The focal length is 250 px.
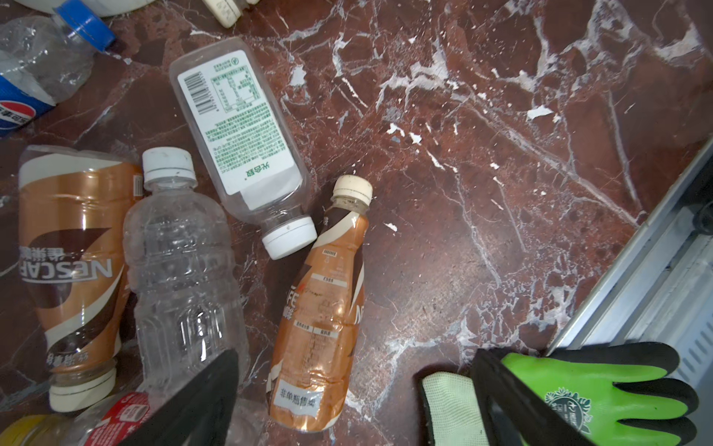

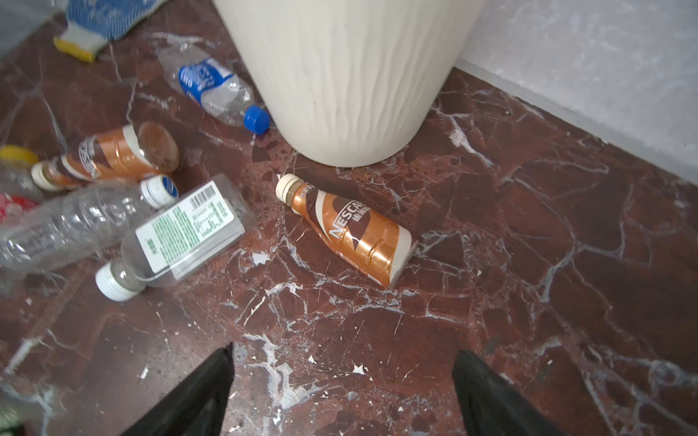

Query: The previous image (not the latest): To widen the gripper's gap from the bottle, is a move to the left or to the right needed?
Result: right
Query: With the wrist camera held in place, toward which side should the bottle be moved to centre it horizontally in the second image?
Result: right
